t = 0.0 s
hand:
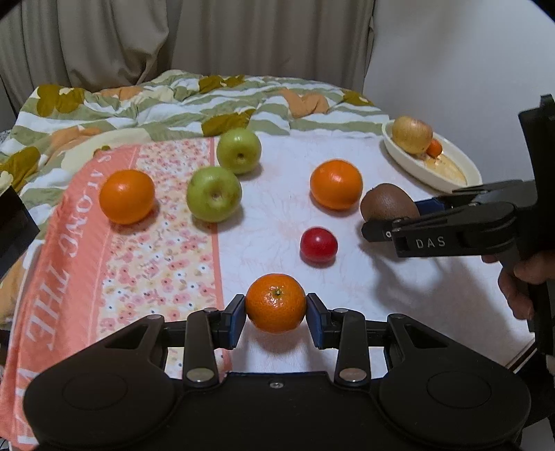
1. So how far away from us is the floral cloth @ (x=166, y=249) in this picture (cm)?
22.3 centimeters
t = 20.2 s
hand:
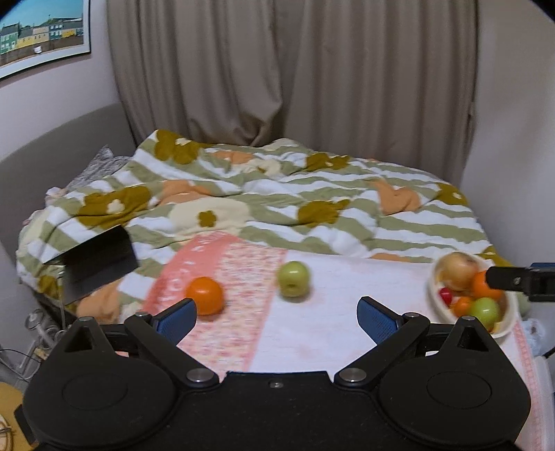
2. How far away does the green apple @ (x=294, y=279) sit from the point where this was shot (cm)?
37.5 centimeters
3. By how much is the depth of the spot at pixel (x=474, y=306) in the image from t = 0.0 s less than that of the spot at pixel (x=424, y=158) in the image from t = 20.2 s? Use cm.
115.3 centimeters
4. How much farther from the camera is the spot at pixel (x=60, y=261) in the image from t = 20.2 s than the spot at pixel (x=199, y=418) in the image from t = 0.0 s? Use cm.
62.5 centimeters
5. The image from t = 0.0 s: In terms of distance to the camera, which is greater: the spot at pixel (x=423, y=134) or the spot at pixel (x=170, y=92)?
the spot at pixel (x=170, y=92)
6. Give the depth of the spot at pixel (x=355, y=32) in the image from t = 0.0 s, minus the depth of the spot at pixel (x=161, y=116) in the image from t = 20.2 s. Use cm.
-32.2 centimeters
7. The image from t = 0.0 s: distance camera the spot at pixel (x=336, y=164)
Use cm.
26.3 centimeters
